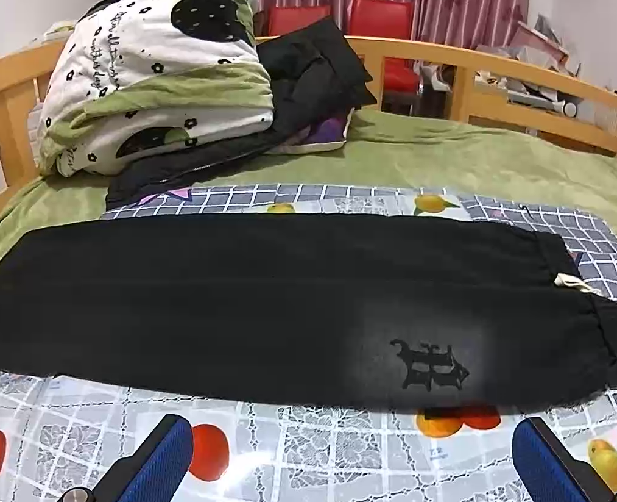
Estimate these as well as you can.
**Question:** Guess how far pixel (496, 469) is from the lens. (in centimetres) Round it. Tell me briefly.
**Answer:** Pixel (496, 469) sits 24 centimetres from the camera.

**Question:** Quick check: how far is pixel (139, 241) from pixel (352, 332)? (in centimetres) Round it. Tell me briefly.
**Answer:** Pixel (139, 241) and pixel (352, 332) sit about 35 centimetres from each other.

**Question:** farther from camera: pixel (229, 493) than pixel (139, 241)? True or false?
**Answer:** False.

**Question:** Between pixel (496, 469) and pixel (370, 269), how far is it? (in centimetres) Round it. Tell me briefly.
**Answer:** The straight-line distance between pixel (370, 269) and pixel (496, 469) is 27 centimetres.

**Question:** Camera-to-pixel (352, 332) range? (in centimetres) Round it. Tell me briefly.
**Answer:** From the viewpoint of this photo, pixel (352, 332) is 34 centimetres away.

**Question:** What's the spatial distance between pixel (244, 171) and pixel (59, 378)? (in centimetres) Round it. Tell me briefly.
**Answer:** The direct distance between pixel (244, 171) and pixel (59, 378) works out to 53 centimetres.

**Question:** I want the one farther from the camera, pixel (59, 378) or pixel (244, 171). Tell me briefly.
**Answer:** Of pixel (59, 378) and pixel (244, 171), the camera is farther from pixel (244, 171).

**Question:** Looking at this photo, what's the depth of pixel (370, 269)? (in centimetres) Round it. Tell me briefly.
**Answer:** In this image, the depth of pixel (370, 269) is roughly 45 centimetres.

